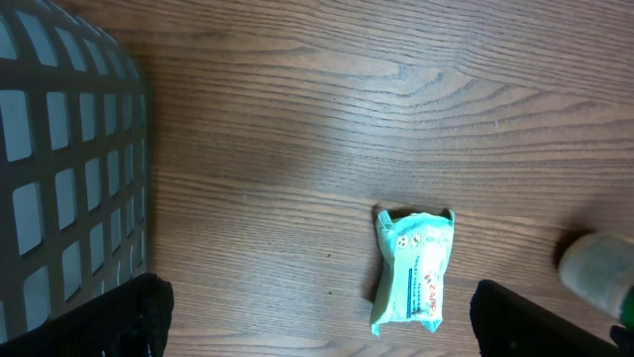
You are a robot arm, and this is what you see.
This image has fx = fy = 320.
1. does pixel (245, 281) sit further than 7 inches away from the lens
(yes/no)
yes
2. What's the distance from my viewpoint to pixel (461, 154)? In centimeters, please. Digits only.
29.4
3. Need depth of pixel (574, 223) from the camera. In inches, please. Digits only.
12.5
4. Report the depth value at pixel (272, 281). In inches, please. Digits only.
12.6
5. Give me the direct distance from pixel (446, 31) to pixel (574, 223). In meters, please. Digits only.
0.230
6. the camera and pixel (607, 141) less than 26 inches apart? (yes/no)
yes
